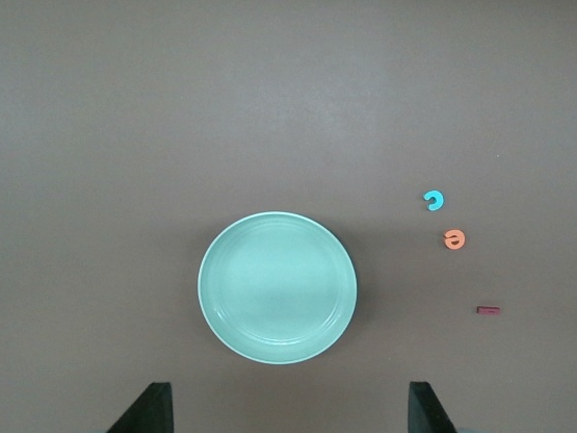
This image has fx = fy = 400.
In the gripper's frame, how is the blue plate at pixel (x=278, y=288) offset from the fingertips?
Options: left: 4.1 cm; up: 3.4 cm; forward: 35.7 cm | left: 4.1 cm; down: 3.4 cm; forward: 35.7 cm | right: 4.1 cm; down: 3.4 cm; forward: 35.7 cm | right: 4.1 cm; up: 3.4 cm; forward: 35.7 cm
left: 4.1 cm; down: 3.4 cm; forward: 35.7 cm
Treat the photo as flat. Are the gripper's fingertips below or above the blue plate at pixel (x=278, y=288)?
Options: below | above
below
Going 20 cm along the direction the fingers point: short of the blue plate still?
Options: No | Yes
Yes
